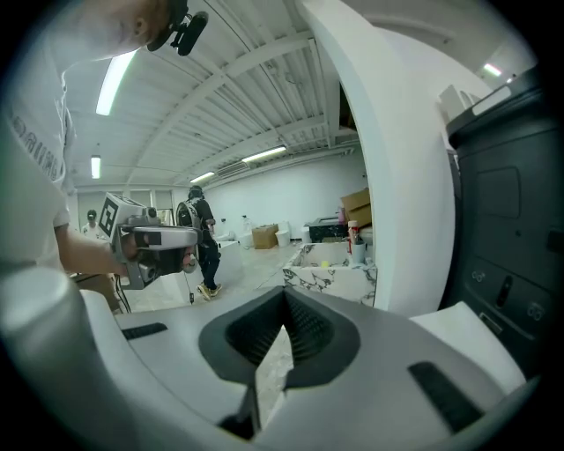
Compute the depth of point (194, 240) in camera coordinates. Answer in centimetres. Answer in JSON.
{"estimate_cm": 18}

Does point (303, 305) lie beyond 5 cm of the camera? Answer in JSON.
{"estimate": true}

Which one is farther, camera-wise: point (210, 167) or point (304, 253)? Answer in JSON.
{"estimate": "point (210, 167)"}

